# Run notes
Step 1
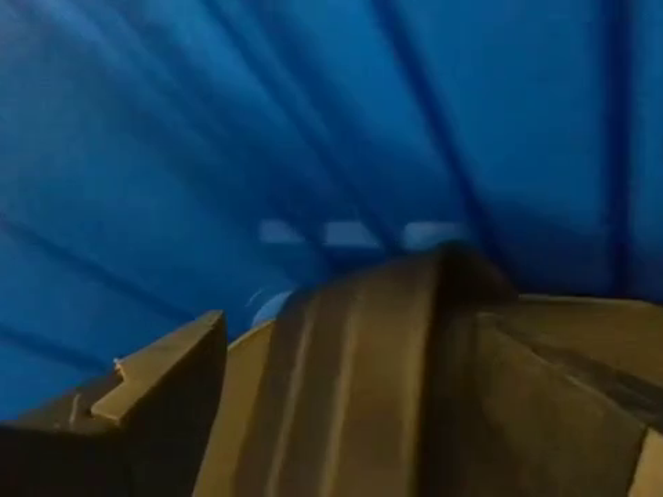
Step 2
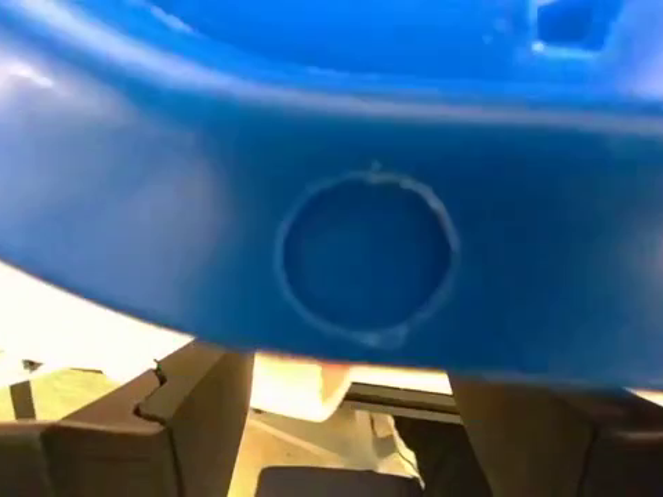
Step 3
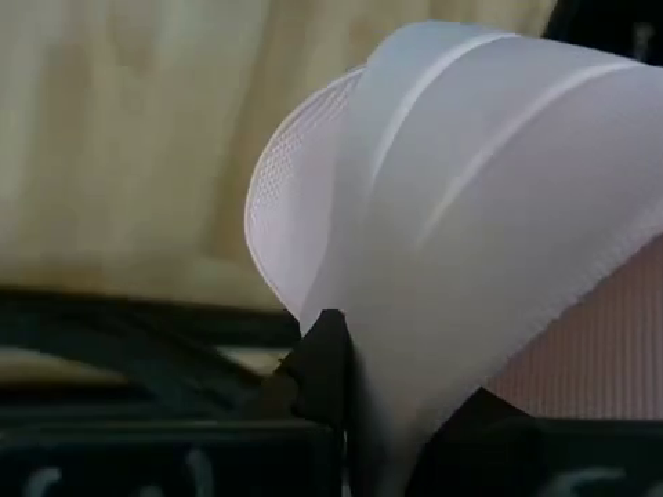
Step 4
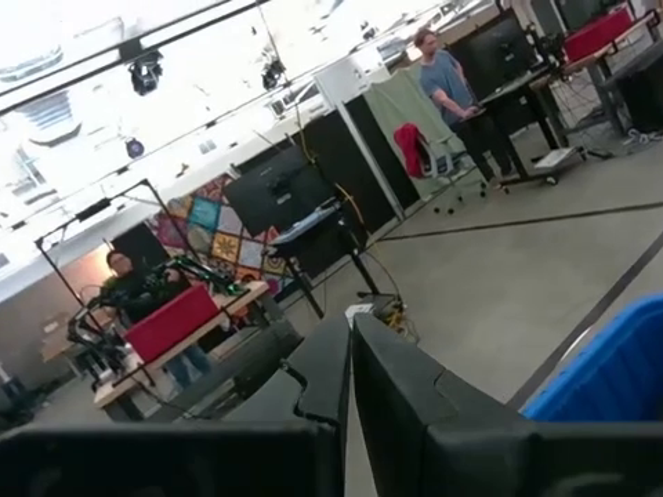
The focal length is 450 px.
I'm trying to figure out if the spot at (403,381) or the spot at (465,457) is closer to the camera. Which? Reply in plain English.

The spot at (465,457), it seems.

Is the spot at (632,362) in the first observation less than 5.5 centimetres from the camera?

Nope.

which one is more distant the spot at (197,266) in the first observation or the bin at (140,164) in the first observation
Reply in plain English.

That's the spot at (197,266) in the first observation.

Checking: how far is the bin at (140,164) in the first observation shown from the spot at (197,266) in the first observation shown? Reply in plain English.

Roughly 4.7 centimetres in a straight line.

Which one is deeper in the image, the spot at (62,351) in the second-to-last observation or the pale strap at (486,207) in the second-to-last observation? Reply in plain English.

The more distant is the spot at (62,351) in the second-to-last observation.

